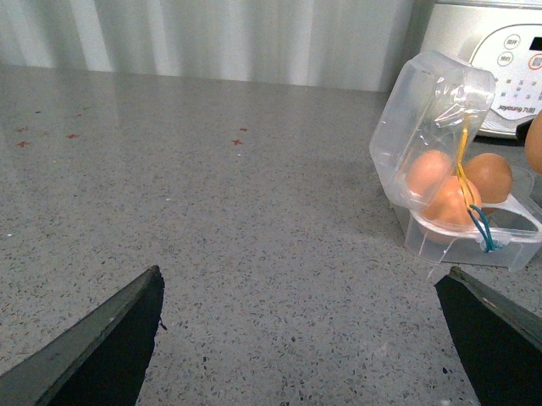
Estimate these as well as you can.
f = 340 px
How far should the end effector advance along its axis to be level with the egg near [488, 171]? 0.175 m
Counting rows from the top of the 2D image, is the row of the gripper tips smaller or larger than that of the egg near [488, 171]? larger
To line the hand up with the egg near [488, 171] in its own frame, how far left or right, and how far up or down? 0.169 m right and 0.042 m down
